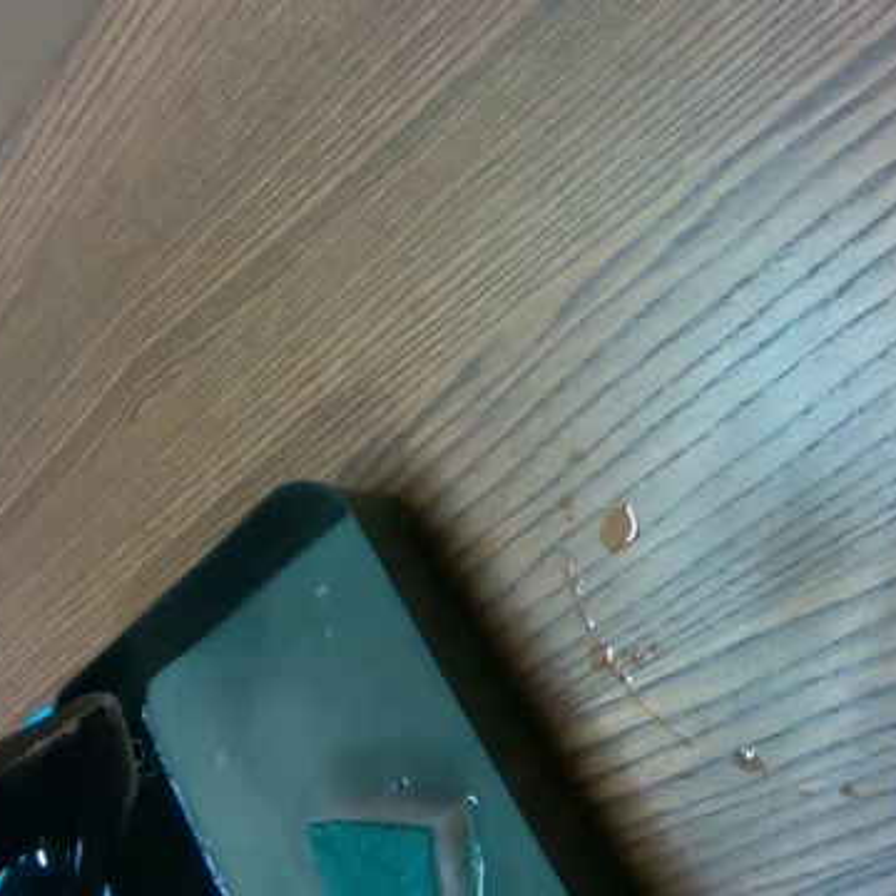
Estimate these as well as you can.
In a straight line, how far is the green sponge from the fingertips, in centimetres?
about 19.6 centimeters

